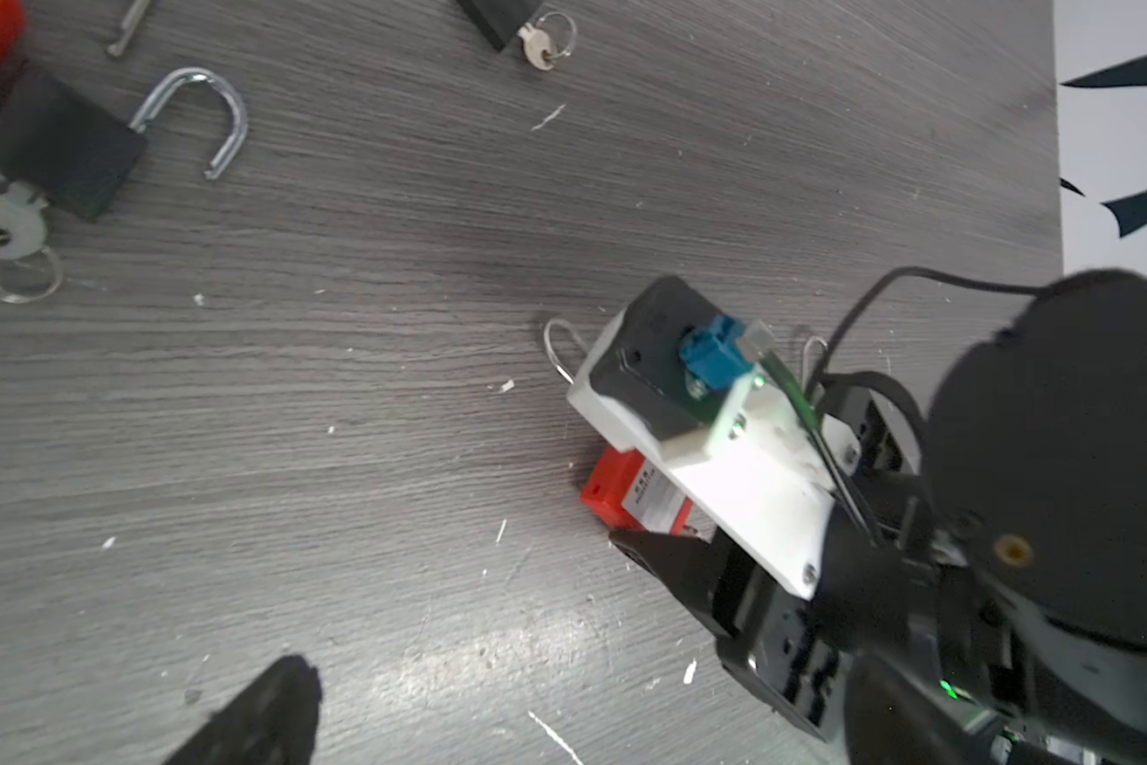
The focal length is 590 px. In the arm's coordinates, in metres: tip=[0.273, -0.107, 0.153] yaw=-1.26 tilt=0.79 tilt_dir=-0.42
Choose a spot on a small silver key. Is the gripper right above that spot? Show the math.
Small silver key: pixel (6, 226)
Where the gripper would land: (345, 541)
Gap right in the image ~ -0.095 m
Gap up in the image ~ 0.091 m
Image right, in the arm's axes = (cos(yaw), sin(yaw)) = (cos(-1.26), sin(-1.26)) = (0.306, -0.952)
Image up, in the arm's axes = (-sin(yaw), cos(yaw)) = (0.952, 0.306)
Move = gap right * image right + gap up * image up = -0.095 * (0.306, -0.952) + 0.091 * (0.952, 0.306) = (0.058, 0.118) m
Goal = tip + move = (0.273, -0.107) + (0.058, 0.118) = (0.331, 0.011) m
Length of the move = sqrt(0.058**2 + 0.118**2) = 0.131 m
Lined up (within 0.02 m)? 0.131 >= 0.02, so no
